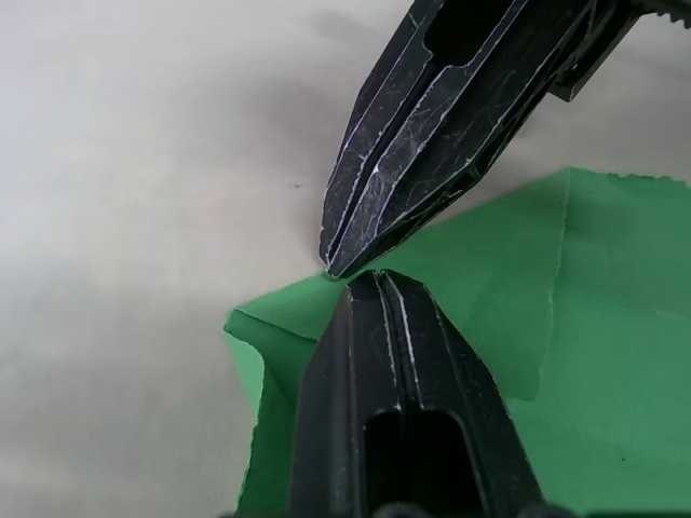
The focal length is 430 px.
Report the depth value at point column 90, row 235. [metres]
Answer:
The camera is 0.116 m from point column 90, row 235.
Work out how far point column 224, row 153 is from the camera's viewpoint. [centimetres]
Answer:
Depth: 12.9 cm.
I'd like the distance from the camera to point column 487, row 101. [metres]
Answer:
Close to 0.079 m.
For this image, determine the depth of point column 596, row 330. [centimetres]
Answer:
Around 9.5 cm.
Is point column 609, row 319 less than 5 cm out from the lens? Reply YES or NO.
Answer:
NO
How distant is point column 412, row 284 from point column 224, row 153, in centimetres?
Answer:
That's roughly 8.0 cm.
